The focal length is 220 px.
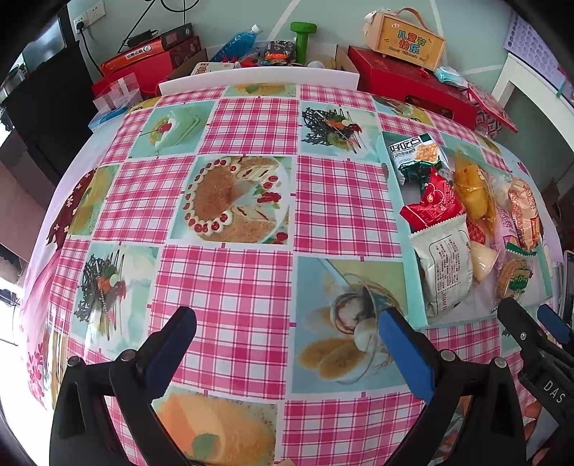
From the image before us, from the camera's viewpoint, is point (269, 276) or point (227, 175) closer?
point (269, 276)

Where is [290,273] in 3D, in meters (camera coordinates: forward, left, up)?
(0.181, -0.004, -0.022)

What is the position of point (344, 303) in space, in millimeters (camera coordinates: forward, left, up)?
(172, -48, -47)

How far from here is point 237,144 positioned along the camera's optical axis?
0.250 metres

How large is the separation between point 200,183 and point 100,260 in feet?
0.487

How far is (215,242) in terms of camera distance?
0.193m

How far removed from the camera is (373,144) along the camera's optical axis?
25.7 centimetres

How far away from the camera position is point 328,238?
197 mm

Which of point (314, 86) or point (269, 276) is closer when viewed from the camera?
point (269, 276)

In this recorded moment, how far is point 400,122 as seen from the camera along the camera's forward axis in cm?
27.9

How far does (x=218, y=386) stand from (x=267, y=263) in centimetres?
11.1

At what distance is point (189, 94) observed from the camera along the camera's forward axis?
28.7cm

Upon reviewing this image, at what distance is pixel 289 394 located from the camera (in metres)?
0.140

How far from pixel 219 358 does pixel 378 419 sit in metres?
0.141

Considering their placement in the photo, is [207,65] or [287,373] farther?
[207,65]

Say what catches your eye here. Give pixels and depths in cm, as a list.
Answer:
- pink checked tablecloth (229, 280): 17.9 cm

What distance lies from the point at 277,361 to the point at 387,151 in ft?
0.822

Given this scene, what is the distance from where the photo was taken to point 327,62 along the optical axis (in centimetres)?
40.2
